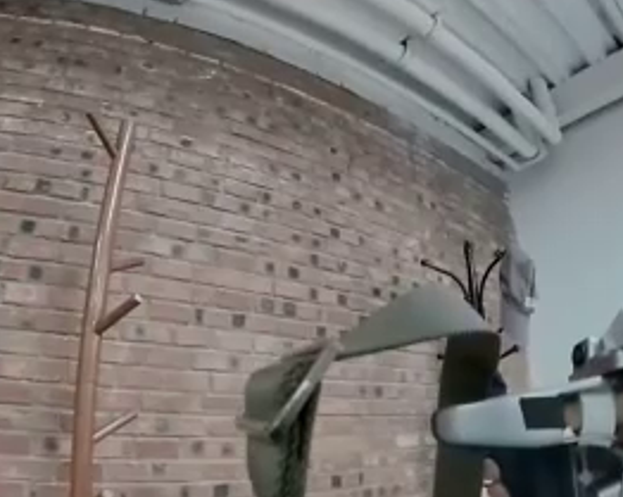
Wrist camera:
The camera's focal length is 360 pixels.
[request] How far from the camera would you say the spot at column 127, row 324 is? No need to be exact. Say it as you would aloud.
[reply] eight hundred one millimetres
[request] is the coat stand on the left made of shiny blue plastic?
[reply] No, it's brown and looks wooden
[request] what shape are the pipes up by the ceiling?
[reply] Long and cylindrical
[request] Say whether the spot at column 381, row 89 sits closer to the lens than the webbing near column 279, row 429 does. Reply YES or NO.
[reply] NO
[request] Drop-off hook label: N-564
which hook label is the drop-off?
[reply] The drop-off hook is labelled N-564.
[request] Using depth, how far is the webbing near column 279, row 429 from the spot at column 315, row 184? No need to be exact. Say it as you would aloud.
[reply] one thousand two hundred fifty-six millimetres
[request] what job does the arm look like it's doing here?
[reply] Probably hanging a strap on a rack
